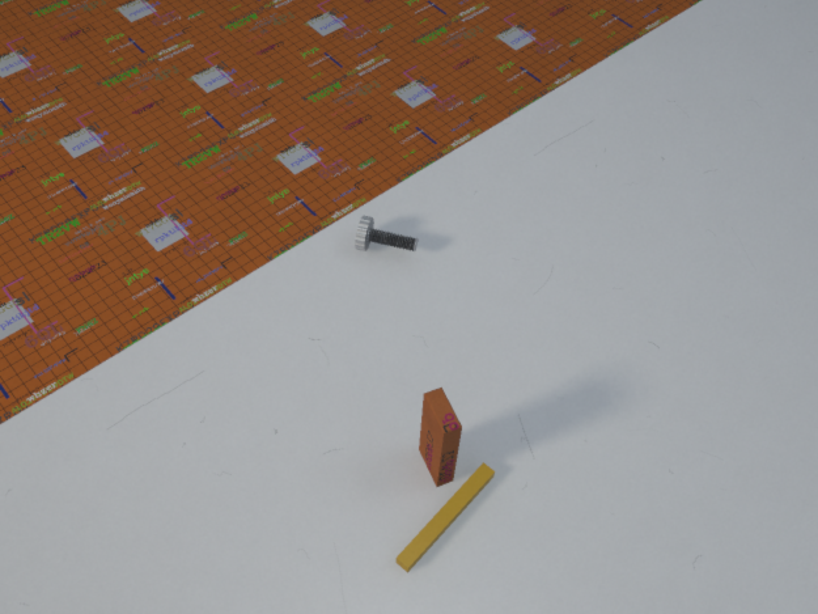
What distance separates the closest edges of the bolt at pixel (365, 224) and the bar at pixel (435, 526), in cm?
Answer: 16.0 cm
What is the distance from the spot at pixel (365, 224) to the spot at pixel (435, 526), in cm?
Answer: 21.2 cm
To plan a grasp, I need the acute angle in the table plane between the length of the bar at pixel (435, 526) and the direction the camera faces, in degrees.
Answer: 39°
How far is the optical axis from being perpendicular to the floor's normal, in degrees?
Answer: 54°
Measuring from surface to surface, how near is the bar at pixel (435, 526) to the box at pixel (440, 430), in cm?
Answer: 0.7 cm
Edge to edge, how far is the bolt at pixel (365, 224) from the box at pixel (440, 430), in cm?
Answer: 14.1 cm
